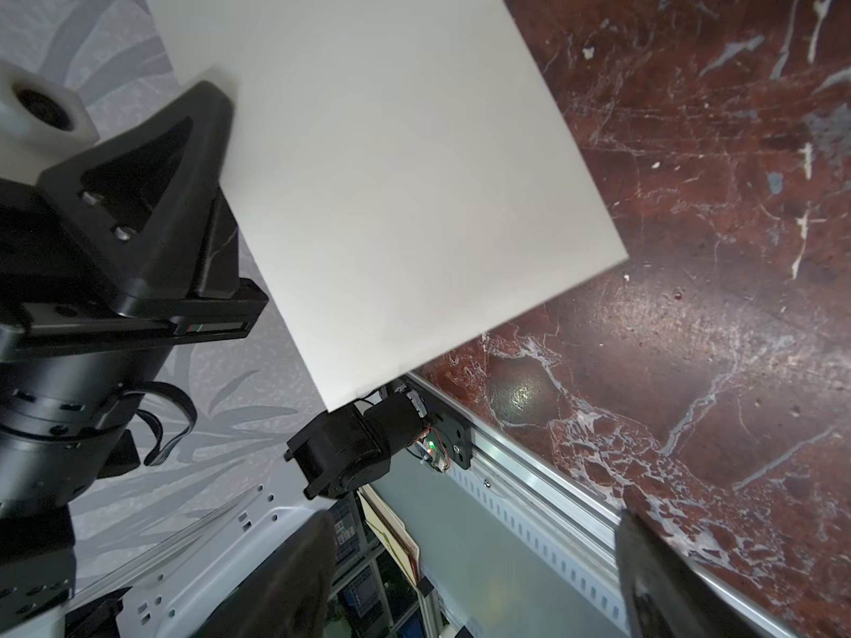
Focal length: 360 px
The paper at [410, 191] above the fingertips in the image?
Yes.
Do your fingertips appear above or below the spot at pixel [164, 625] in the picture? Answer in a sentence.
In the picture, the fingertips are above the spot at pixel [164, 625].
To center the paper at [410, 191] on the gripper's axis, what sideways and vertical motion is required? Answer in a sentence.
Adjust 2.5cm left and 6.8cm up.
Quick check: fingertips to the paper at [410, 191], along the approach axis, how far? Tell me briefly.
Around 8.3cm forward.
